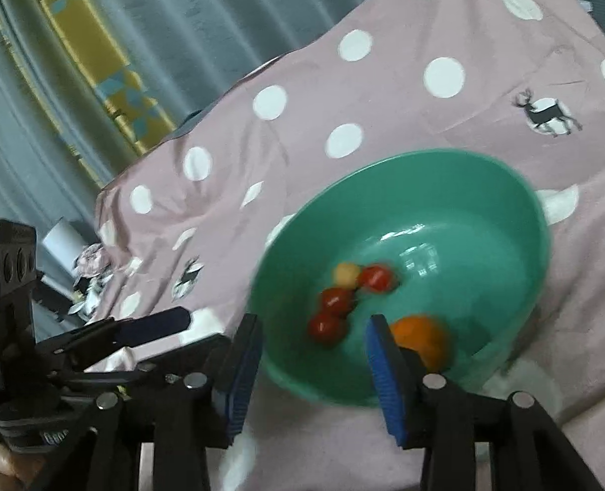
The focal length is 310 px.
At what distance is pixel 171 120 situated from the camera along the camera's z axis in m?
0.99

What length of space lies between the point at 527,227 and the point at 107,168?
4.035 ft

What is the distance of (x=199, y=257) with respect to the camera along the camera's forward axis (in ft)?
1.70

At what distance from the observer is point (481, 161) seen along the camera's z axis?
18.3cm

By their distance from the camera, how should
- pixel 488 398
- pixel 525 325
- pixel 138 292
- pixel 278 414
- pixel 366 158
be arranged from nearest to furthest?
pixel 488 398, pixel 525 325, pixel 278 414, pixel 366 158, pixel 138 292

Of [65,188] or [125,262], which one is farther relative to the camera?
[65,188]

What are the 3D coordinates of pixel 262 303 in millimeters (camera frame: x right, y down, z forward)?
(-30, 43, 224)

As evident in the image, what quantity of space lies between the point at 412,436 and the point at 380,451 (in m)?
0.13

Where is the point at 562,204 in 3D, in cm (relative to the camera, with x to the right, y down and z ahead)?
(21.5, -3.5, 18.5)

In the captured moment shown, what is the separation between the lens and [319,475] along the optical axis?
160mm

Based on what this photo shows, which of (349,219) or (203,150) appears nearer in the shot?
(349,219)

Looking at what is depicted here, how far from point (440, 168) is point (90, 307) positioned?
0.94m

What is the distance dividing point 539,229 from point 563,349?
8.3 centimetres

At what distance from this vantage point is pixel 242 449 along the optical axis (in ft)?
0.56

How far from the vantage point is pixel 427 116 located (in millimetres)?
412

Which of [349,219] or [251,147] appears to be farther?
[251,147]

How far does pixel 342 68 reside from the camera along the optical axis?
1.599 feet

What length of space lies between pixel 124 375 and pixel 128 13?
1.15 metres

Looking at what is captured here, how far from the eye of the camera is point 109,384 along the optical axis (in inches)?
4.00

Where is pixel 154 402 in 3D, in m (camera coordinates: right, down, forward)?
(-0.042, 0.043, 0.070)

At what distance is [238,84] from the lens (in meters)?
0.57

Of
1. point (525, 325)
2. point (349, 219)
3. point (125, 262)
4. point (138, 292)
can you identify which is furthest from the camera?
point (125, 262)

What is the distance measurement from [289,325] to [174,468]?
0.19 m
